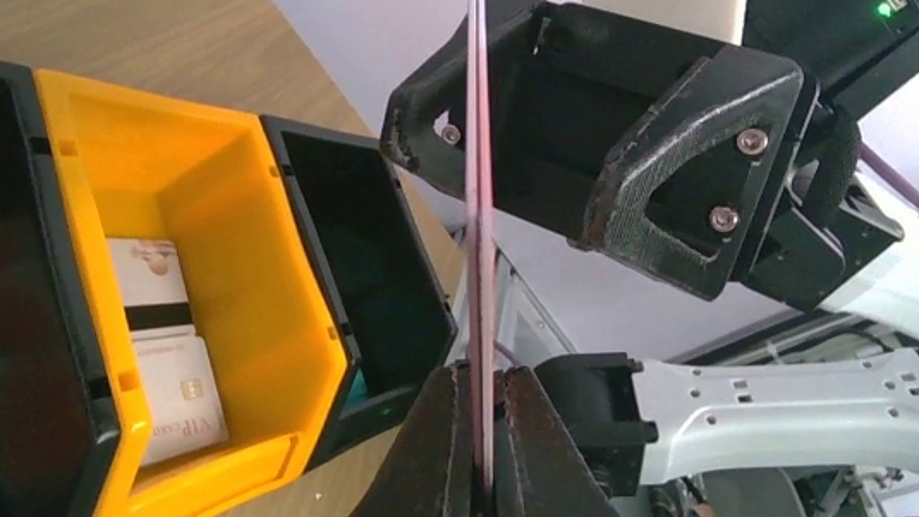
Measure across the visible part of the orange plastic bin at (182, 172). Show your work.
Real span ≈ 18.0 cm
Opposite edges: (181, 102), (216, 514)
Apparent span = √((216 − 181)² + (514 − 102)²) = 413 px
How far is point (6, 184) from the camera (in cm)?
23.5
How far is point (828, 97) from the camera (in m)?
0.255
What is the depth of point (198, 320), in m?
0.353
